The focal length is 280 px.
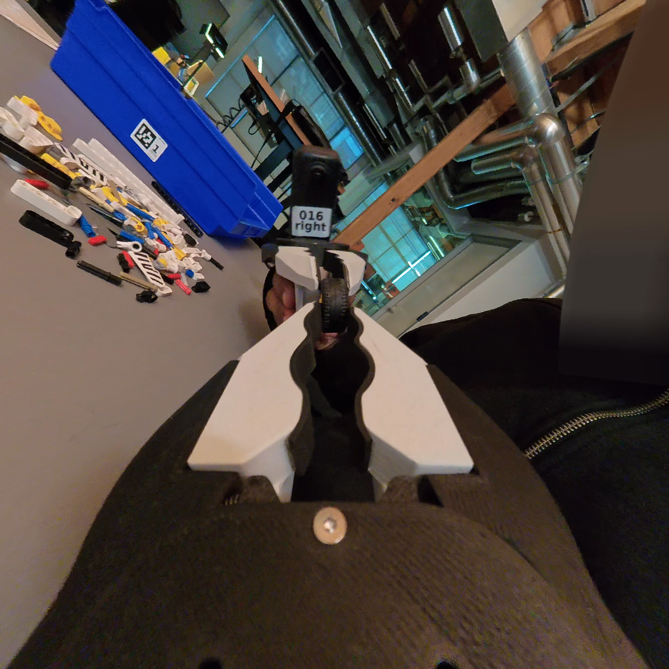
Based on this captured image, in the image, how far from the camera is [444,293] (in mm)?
3546

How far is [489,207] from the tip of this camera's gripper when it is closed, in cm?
457.3

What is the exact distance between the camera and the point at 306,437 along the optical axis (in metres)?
0.07

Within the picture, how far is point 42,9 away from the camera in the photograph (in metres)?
1.47

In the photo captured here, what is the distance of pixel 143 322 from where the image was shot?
0.19m

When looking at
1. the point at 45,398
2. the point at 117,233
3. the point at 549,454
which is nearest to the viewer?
the point at 45,398

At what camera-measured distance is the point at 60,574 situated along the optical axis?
3.44 inches

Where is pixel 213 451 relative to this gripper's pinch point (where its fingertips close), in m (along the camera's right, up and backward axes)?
(-0.029, -0.042, 0.086)

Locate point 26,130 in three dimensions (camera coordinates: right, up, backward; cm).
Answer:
(-24.0, 15.9, -21.8)

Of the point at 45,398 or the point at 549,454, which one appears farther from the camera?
the point at 549,454

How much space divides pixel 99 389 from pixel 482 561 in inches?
6.46

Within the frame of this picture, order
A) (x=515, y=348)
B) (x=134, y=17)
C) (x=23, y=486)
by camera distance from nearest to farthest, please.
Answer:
(x=23, y=486)
(x=515, y=348)
(x=134, y=17)

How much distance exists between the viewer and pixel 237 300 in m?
0.34

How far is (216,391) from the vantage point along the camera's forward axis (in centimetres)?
8.3

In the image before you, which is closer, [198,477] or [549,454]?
[198,477]

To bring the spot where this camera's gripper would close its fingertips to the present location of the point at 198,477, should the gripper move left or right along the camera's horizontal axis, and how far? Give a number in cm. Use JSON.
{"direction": "left", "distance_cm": 3.0}

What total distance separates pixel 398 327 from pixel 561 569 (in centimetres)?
380.2

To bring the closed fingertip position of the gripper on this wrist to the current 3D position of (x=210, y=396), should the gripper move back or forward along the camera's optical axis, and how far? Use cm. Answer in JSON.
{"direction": "back", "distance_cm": 7.2}

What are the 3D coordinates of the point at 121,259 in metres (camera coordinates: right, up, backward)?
(-0.157, 0.055, -0.207)

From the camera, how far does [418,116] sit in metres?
3.90

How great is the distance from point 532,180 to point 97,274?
314.7cm

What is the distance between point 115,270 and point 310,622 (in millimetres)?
237

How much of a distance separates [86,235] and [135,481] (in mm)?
218

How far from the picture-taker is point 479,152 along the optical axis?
8.774 feet

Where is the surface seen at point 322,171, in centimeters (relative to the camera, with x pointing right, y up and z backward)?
(-1.1, 15.0, -25.9)

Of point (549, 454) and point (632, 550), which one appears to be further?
point (549, 454)

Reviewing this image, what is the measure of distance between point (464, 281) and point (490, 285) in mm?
440
